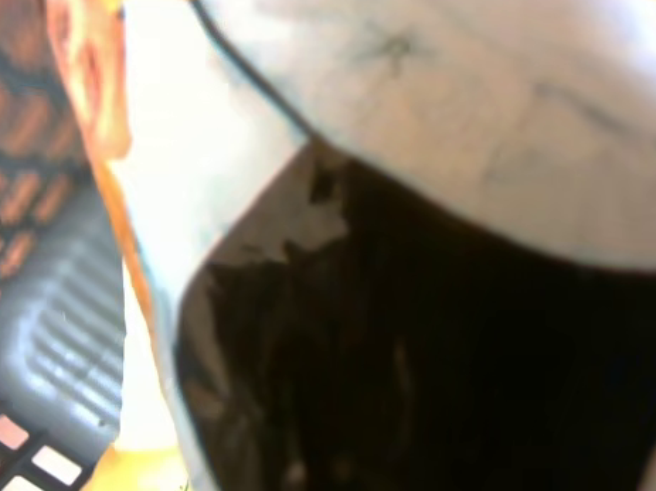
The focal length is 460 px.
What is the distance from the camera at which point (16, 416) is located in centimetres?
25.1

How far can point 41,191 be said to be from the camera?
20.9 cm

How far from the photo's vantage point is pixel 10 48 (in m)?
0.142

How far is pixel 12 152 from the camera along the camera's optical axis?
0.176 m

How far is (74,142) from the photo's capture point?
204mm

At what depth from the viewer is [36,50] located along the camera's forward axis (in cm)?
15.2

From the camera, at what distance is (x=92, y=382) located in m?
0.266

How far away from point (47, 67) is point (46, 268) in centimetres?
12.7

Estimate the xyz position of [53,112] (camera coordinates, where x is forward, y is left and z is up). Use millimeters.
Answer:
(180, 109, 53)

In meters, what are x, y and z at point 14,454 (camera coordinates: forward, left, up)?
(0.237, 0.166, -0.111)

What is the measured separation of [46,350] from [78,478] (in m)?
0.074

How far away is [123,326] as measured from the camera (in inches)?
10.30

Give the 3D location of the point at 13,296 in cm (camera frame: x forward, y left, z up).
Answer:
(24.6, 17.1, -2.8)

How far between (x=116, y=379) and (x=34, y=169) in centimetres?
13.4

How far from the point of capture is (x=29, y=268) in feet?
0.788
